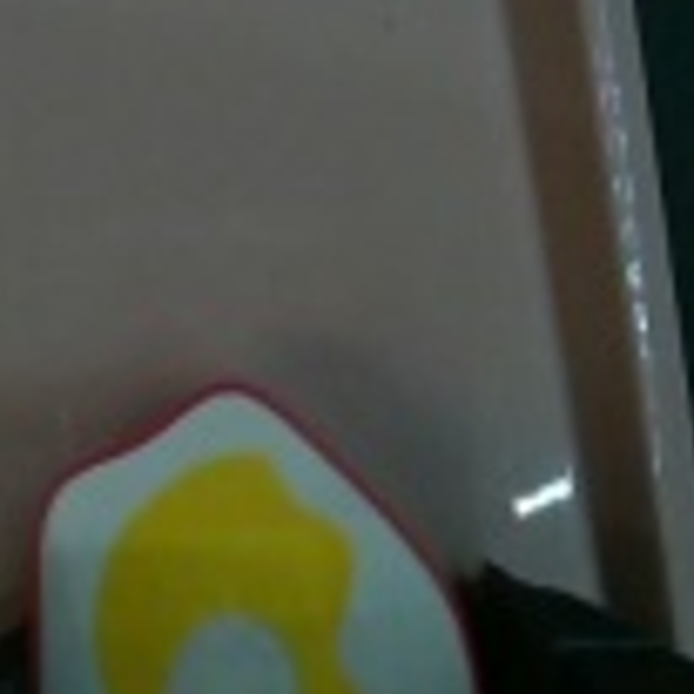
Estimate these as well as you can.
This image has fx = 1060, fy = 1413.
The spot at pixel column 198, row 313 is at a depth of 15 centimeters.
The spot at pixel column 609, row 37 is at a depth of 15 centimeters.
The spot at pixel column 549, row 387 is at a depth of 16 centimeters.
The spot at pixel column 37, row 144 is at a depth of 14 centimeters.
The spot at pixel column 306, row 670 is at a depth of 12 centimeters.
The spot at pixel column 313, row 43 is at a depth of 15 centimeters.
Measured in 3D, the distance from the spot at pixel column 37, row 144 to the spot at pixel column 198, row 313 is 3 centimeters.
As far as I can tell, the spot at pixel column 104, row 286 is 14 centimeters from the camera.
